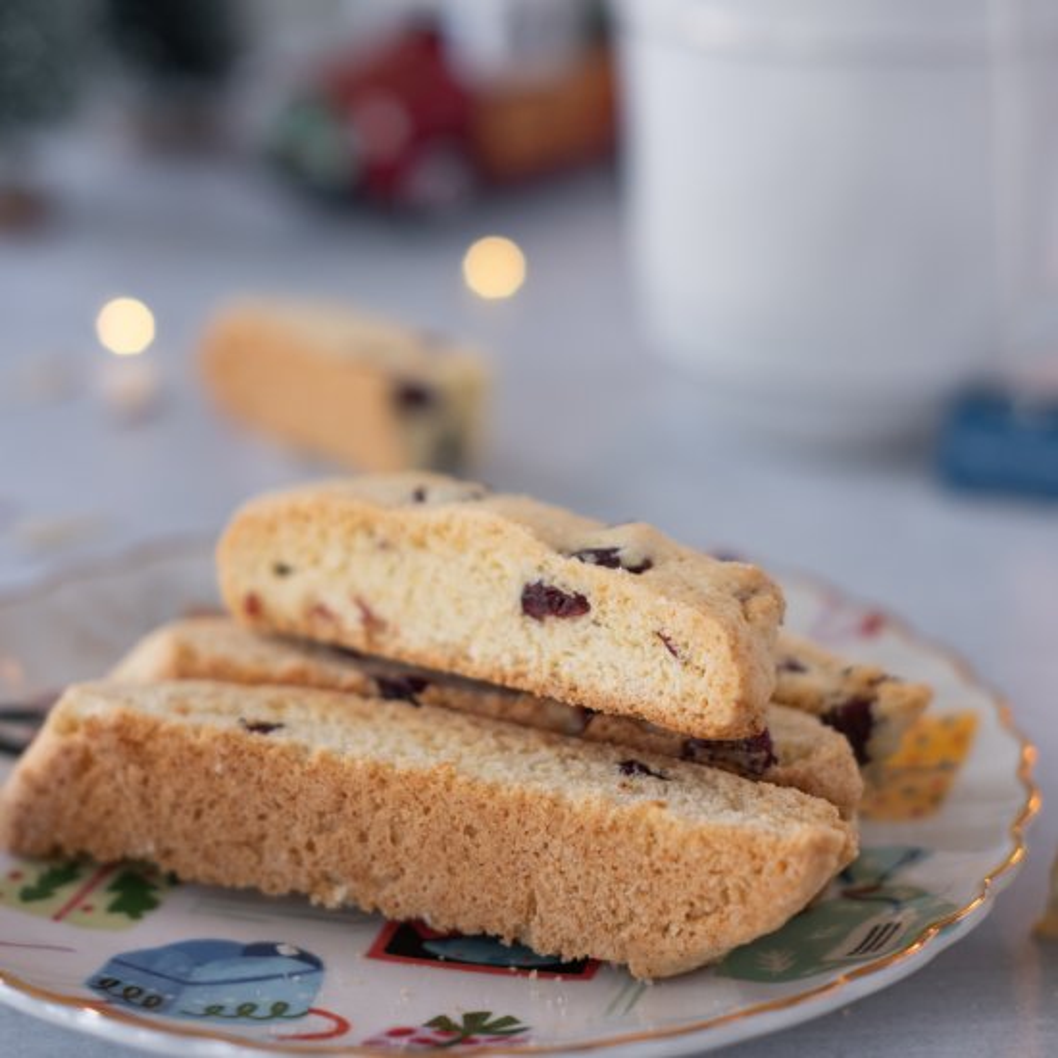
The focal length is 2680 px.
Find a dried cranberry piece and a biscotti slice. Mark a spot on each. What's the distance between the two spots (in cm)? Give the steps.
Dried cranberry piece: at (733, 753), depth ≈ 38.0 cm
Biscotti slice: at (399, 681), depth ≈ 40.3 cm
Difference across the image ≈ 4.9 cm
Depth difference = 40.3 − 38.0 = 2.3 cm
Total distance = √(difference across the image² + depth difference²) = √(4.9² + 2.3²) = 5.4 cm
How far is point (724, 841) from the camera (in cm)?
35.6
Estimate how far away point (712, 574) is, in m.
0.38
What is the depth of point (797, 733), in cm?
38.7
